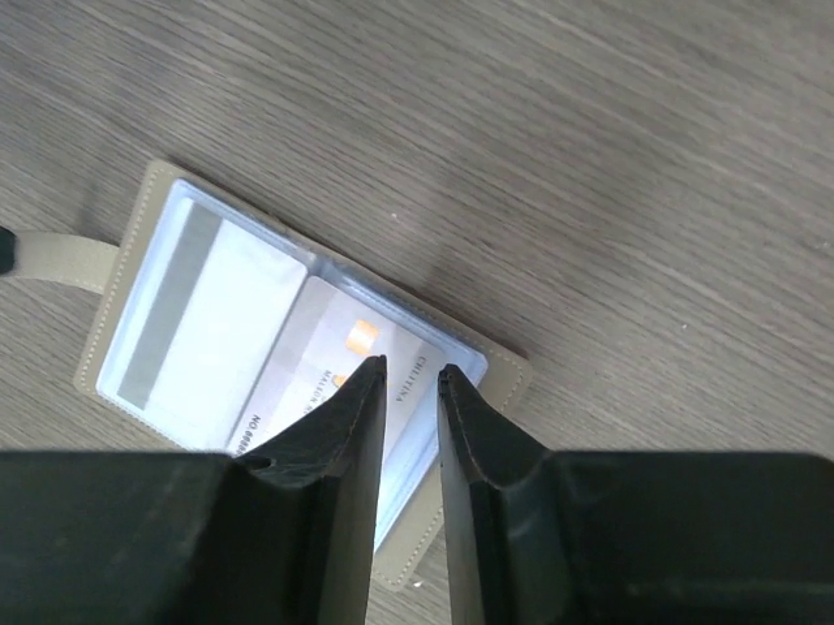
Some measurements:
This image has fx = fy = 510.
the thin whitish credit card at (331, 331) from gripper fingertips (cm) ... 4
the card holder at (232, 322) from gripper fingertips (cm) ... 7
